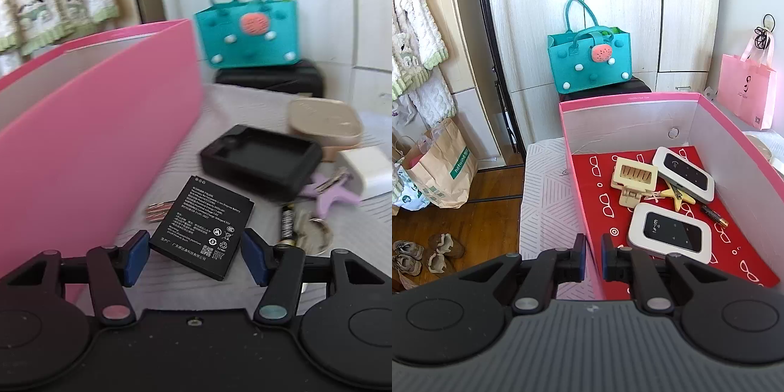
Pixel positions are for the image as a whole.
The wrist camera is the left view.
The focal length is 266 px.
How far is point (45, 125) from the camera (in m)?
0.120
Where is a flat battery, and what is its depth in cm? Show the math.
Position in the image: (203, 227)
Edge pixels: (184, 265), (221, 186)
Size in pixels = √((221 - 184)² + (265 - 186)²) = 87 px
Actual size ≈ 5.0 cm
Distance = focal length · actual size / size in pixels = 266 · 5.0 / 87 = 15.3 cm
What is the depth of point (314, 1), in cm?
68.8
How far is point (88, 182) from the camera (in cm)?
15.6
